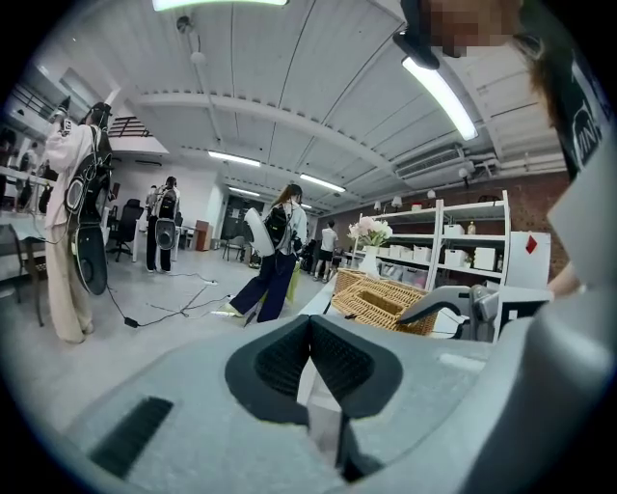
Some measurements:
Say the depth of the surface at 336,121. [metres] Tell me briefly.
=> 1.92 m from the camera.
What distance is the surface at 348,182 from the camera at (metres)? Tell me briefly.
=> It's 3.89 m away.
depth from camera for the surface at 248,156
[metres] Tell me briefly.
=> I'd estimate 3.44 m.
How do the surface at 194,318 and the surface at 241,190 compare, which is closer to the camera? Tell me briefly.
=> That's the surface at 194,318.
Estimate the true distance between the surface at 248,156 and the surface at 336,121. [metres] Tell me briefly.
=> About 2.61 m.
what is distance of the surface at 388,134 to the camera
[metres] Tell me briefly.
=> It's roughly 1.89 m from the lens.
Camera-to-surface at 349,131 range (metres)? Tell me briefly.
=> Close to 2.08 m.
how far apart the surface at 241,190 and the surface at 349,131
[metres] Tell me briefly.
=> About 4.37 m, straight-line.
